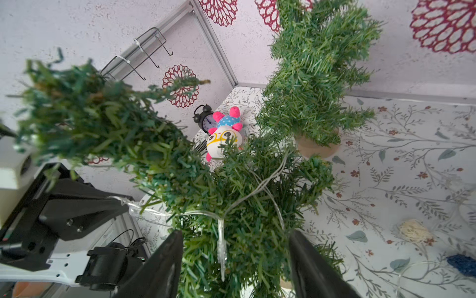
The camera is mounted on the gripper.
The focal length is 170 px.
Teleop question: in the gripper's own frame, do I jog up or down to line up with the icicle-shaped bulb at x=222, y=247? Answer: down
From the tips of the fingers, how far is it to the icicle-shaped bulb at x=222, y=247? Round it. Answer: 4cm
